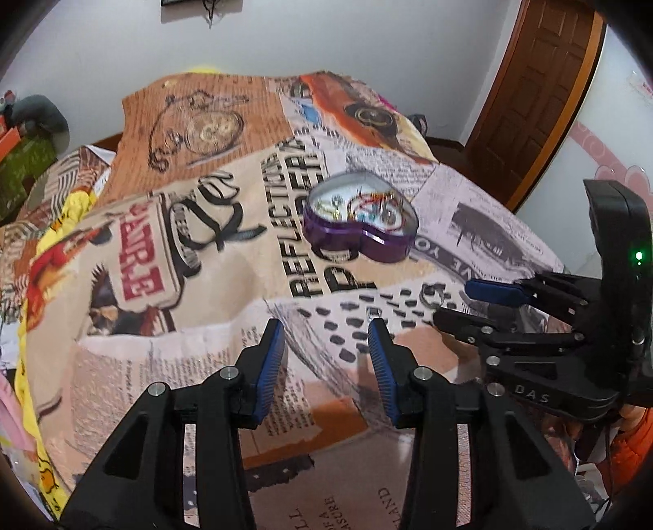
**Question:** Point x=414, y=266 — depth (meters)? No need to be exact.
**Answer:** 0.22 meters

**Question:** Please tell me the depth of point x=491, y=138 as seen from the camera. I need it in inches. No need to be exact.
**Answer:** 61 inches

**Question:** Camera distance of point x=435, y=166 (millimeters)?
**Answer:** 349 millimeters

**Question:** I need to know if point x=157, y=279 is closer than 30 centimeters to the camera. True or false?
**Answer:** true

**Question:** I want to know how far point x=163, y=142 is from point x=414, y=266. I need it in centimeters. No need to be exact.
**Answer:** 50 centimeters

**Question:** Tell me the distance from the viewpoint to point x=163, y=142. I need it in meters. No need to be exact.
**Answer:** 0.38 meters

